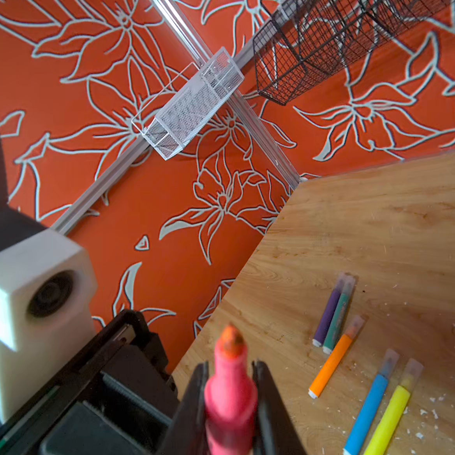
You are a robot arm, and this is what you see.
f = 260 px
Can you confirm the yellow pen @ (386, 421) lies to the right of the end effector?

yes

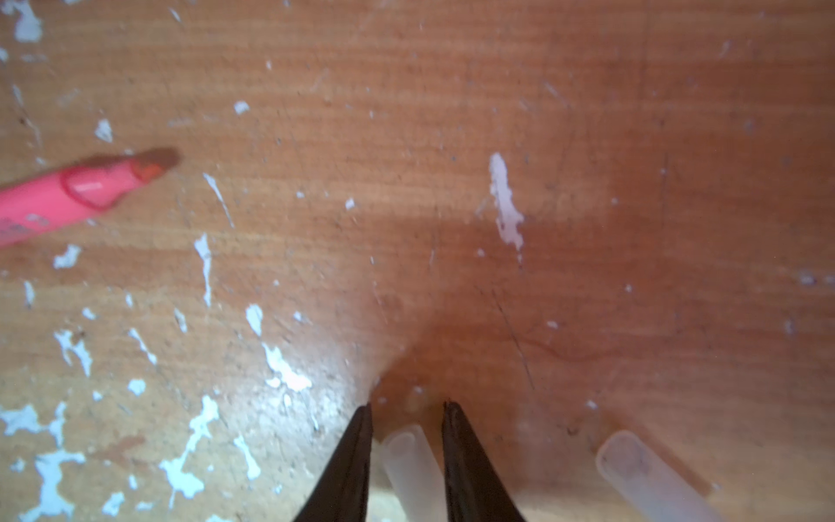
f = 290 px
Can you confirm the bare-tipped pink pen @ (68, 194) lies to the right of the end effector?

no

